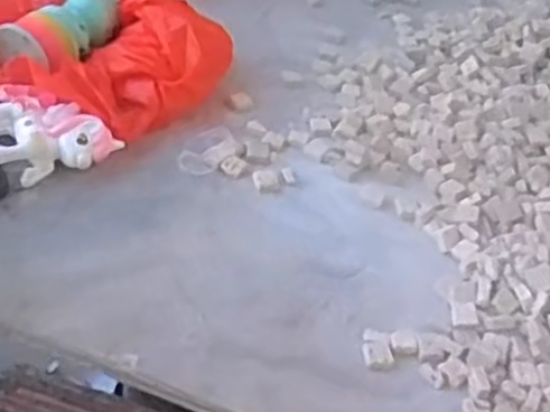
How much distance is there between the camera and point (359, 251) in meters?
0.558

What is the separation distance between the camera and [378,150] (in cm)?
62.5

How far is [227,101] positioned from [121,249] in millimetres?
181

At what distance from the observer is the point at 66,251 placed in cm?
52.0

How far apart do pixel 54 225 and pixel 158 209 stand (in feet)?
0.221

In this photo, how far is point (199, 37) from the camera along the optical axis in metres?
0.626

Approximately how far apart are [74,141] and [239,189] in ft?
0.378

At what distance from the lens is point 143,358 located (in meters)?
0.476

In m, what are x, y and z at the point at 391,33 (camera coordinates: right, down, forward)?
(0.106, -0.158, 0.769)

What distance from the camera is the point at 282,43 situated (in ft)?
2.418

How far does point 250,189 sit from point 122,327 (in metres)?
0.145

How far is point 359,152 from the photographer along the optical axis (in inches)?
24.32

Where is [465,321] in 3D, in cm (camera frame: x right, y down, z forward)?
(11.3, 6.8, 51.1)

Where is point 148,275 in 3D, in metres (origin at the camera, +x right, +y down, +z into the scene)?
(-0.076, 0.041, 0.515)

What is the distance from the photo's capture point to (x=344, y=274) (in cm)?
54.2

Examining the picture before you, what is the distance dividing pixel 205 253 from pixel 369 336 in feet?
0.373

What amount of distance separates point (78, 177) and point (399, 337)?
0.768 feet

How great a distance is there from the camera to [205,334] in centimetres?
49.2
